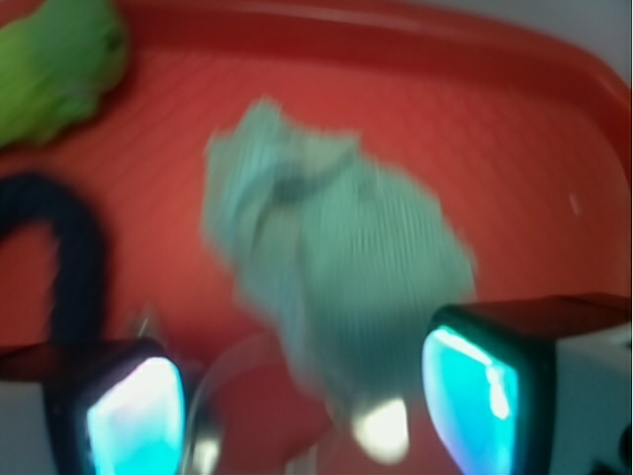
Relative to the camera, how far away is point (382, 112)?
135 millimetres

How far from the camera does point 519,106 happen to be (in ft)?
0.457

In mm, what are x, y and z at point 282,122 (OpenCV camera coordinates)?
(-7, -48, 131)

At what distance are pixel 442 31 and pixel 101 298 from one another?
0.173 metres

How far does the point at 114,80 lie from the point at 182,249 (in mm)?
71

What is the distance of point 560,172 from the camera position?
13.7 cm

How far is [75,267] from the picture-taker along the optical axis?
0.119 meters

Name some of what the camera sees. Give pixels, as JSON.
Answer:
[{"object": "pale blue-teal cloth", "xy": [336, 247]}]

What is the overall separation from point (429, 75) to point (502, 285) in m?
0.095

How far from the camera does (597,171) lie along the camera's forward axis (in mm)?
139

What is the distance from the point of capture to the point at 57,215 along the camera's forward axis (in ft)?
0.393

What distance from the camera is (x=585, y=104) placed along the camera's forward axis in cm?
13.7

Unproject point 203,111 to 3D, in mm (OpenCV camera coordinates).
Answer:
(-39, -53, 129)

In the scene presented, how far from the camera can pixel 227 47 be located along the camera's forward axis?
0.432 ft

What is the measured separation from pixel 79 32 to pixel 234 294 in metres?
0.111
